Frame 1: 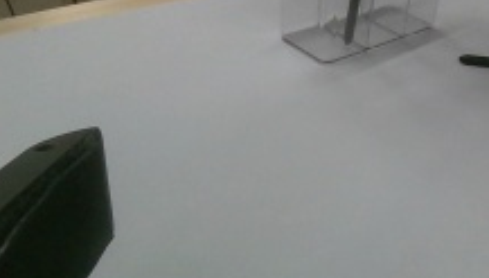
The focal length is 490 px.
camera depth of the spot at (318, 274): 208 mm
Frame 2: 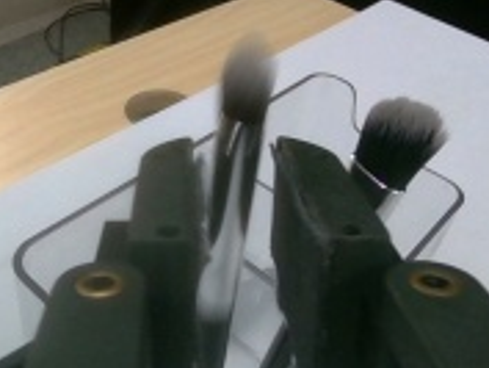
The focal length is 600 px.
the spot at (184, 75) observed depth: 418 mm
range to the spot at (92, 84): 391 mm
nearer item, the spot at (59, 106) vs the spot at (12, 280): the spot at (12, 280)
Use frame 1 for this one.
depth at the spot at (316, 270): 209 mm
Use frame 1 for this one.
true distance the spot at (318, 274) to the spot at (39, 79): 239 mm
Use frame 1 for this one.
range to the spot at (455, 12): 430 mm
